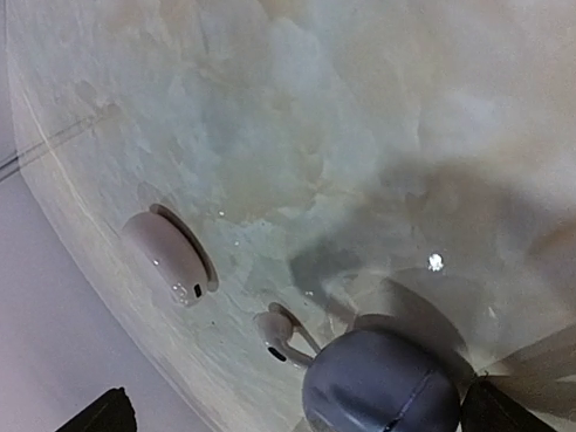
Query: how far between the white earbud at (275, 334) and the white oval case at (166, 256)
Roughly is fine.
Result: 6 centimetres
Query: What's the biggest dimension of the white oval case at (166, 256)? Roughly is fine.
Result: 5 centimetres
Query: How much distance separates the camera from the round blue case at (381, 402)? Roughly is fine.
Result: 9 centimetres
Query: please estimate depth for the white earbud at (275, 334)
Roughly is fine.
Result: 15 centimetres
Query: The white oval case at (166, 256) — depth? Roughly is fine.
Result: 16 centimetres
